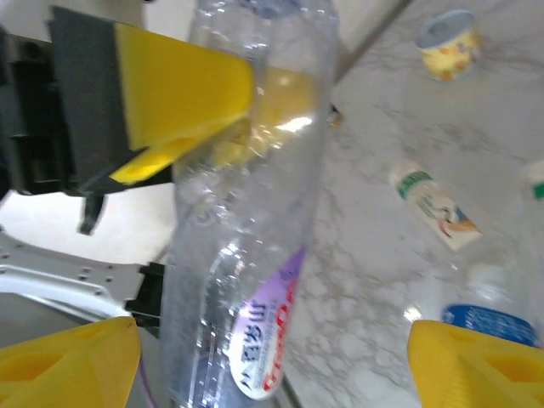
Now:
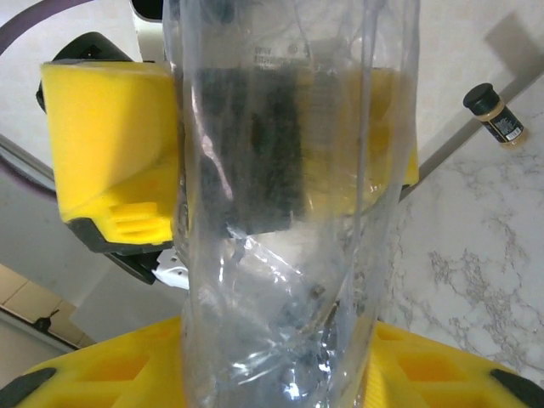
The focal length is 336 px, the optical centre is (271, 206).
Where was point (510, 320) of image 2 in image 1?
[333, 265]
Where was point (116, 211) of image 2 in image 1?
moved
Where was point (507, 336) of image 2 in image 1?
[332, 278]
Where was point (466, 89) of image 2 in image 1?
hidden
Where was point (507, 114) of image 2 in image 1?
hidden
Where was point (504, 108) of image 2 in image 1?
hidden
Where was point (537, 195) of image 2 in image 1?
[349, 165]
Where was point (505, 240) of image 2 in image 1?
[329, 203]
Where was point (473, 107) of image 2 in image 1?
hidden
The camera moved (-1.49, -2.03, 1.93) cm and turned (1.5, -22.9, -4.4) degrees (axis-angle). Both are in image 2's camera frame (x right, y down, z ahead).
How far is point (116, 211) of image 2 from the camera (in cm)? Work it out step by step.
In image 1: it moved, so can't triangulate
Depth ≈ 6.5 cm
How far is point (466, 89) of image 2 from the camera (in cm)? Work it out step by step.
In image 1: hidden, so can't triangulate
Depth ≈ 63.0 cm
